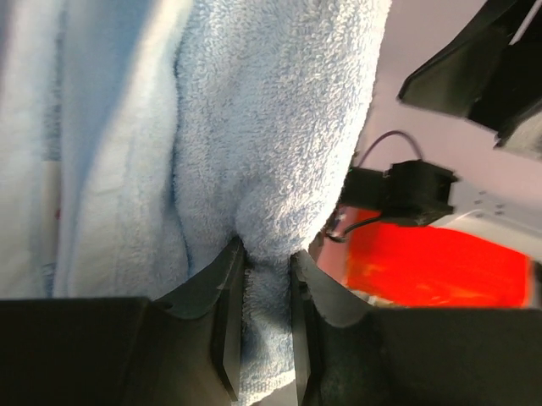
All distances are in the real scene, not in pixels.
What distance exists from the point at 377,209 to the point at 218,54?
394 mm

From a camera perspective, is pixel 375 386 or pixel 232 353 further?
pixel 232 353

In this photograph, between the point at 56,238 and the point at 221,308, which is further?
the point at 56,238

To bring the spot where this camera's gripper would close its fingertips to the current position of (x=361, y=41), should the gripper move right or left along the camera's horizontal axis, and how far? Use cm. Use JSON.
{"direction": "right", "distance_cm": 3.2}

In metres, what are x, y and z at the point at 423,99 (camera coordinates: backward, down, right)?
(-0.185, -0.060, 0.085)

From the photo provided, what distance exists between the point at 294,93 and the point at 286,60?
1.1cm

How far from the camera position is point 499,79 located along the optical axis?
0.203 meters

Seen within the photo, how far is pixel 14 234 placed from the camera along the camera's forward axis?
0.091 m

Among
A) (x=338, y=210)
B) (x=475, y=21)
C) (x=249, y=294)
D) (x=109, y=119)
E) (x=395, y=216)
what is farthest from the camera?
(x=338, y=210)

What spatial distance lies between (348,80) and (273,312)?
0.089 m

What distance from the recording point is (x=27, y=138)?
3.48 inches

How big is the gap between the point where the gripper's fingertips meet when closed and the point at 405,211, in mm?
343

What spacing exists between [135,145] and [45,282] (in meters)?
0.052

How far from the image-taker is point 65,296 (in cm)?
10.5

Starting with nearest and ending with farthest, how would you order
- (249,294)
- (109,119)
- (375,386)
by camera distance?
(375,386) → (109,119) → (249,294)

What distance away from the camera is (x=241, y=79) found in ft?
0.392

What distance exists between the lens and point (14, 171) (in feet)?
0.287

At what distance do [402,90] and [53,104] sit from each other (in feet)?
0.527

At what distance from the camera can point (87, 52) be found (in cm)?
9.8

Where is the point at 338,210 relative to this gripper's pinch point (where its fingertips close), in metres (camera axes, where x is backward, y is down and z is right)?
(-0.360, -0.013, 0.104)

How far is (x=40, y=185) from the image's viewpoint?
0.312 feet

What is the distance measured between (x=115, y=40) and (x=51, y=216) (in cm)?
5.8

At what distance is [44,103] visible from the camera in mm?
91

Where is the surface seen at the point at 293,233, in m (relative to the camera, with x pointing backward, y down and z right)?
(-0.121, 0.010, 0.008)

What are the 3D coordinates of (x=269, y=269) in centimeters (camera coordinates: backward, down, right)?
(-12.4, 2.4, -0.1)

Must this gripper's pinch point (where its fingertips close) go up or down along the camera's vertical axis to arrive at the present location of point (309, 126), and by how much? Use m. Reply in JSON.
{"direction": "up", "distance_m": 0.047}

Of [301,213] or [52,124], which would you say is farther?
[301,213]
